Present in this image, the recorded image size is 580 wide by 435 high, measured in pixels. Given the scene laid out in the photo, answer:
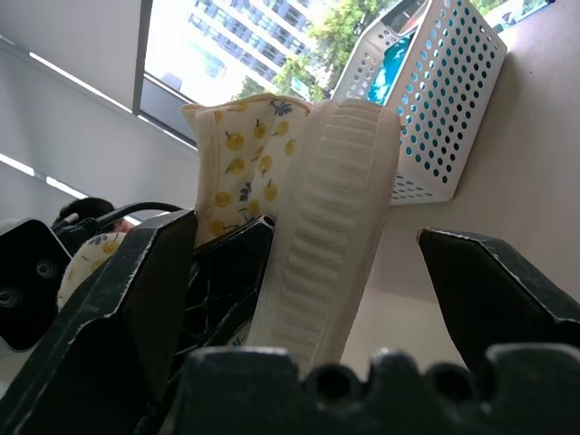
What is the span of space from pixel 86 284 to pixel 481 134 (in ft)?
1.50

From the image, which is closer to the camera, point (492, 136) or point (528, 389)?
point (528, 389)

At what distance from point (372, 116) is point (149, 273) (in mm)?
78

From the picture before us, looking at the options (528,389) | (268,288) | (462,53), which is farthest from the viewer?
(462,53)

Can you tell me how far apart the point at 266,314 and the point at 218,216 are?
40 millimetres

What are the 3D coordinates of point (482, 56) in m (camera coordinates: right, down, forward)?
(0.235, -0.194, 0.431)

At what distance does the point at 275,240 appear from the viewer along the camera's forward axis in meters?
0.11

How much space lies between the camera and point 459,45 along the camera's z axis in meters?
0.41

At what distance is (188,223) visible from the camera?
92 millimetres

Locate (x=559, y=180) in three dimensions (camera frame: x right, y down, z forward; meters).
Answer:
(0.236, -0.032, 0.311)

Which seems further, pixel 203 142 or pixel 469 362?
pixel 203 142

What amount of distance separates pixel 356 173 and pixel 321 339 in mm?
48

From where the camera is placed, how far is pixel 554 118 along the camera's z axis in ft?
1.14

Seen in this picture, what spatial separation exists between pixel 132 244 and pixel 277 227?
0.152ft

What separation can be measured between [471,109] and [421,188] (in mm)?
117

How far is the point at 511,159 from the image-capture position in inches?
14.42

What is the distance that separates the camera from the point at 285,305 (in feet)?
0.34

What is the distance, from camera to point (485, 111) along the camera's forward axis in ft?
1.43

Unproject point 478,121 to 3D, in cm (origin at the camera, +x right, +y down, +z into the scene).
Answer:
(22.7, -11.4, 42.8)

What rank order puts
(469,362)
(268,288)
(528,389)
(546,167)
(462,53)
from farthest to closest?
(462,53) > (546,167) > (268,288) > (469,362) > (528,389)

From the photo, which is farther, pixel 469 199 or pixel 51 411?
pixel 469 199

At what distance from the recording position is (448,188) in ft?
1.34

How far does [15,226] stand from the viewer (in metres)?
0.15
